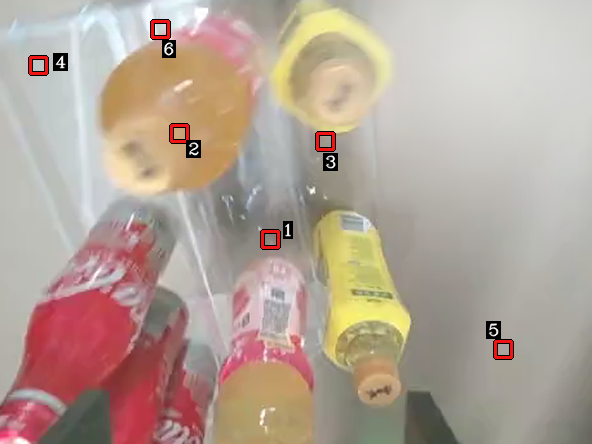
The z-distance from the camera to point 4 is 18 in.
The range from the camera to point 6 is 17 in.
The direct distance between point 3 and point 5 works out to 13 in.
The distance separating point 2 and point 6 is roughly 11 in.
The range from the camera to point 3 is 19 in.
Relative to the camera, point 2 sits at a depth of 8 in.
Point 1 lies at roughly 21 in from the camera.
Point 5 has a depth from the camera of 23 in.
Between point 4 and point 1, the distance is 11 in.
